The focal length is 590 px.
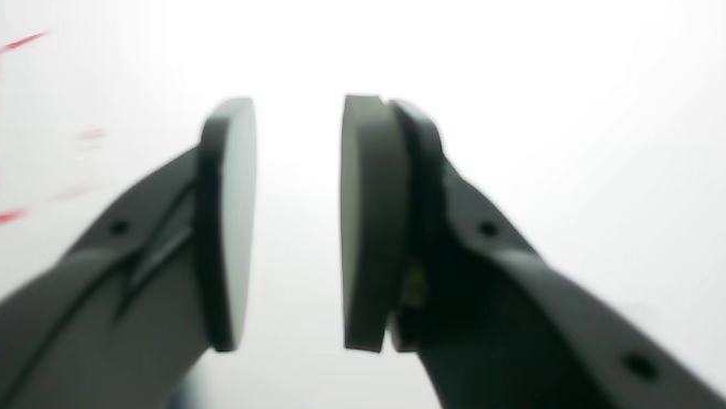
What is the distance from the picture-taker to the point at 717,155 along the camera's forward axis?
0.251m

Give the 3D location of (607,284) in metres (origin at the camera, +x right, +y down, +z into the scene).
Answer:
(0.092, 0.030, 0.236)

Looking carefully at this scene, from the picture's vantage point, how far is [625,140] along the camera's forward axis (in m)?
0.262

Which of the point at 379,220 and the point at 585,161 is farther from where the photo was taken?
the point at 585,161

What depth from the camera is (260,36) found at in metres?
0.341

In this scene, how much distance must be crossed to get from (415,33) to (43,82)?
0.243 metres

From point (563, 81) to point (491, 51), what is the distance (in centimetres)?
3.9

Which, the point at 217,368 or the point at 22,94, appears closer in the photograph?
the point at 217,368

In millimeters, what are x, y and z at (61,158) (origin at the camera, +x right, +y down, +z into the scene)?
(-178, -27, 333)

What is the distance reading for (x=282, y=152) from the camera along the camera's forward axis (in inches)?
11.79

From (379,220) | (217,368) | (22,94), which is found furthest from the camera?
(22,94)

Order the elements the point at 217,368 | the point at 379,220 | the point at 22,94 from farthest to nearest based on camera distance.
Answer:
1. the point at 22,94
2. the point at 217,368
3. the point at 379,220

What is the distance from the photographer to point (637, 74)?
27.5 cm

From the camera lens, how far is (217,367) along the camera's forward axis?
25.6 cm

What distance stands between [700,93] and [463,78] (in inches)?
3.97

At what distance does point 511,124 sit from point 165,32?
22.5 centimetres

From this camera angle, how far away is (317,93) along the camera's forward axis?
12.28 inches

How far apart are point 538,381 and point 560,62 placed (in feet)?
0.804

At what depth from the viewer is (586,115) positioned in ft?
0.889

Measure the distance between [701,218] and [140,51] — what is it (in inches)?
12.39

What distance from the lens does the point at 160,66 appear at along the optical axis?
1.147 feet

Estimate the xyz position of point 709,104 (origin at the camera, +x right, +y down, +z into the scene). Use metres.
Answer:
(0.146, -0.043, 0.261)
